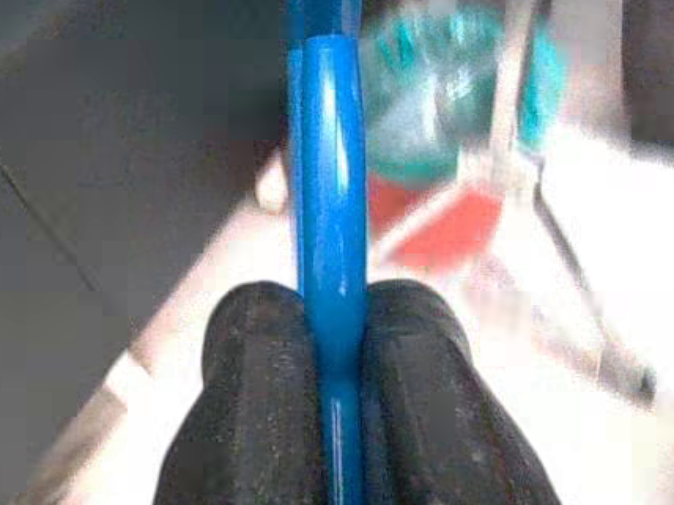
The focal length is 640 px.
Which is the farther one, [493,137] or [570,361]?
[570,361]

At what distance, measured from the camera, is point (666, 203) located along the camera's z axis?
980 millimetres

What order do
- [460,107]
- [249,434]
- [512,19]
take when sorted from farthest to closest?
[460,107], [512,19], [249,434]

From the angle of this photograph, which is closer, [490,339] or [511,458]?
[511,458]

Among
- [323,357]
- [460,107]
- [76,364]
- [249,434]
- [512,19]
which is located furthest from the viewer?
[460,107]

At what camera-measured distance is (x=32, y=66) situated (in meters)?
0.469

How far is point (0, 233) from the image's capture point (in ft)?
1.596

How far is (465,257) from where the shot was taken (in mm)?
880

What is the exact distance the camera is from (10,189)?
48.2 centimetres

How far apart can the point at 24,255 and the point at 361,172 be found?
49.4cm

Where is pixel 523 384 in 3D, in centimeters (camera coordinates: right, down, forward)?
(23.6, 16.9, 83.5)

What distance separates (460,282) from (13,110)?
640 millimetres

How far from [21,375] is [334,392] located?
548mm

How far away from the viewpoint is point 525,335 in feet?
2.853

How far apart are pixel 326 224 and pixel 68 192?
49.9 centimetres

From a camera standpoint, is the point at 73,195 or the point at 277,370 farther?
the point at 73,195

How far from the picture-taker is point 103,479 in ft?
2.659

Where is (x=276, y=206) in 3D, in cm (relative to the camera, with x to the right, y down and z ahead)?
(-9.5, -7.1, 99.5)

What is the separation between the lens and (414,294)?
0.094 m

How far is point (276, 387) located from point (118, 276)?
0.588 m

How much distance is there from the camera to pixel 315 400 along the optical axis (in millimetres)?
72

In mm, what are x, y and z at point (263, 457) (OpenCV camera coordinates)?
(-7, 19, 59)

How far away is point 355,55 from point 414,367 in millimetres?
51
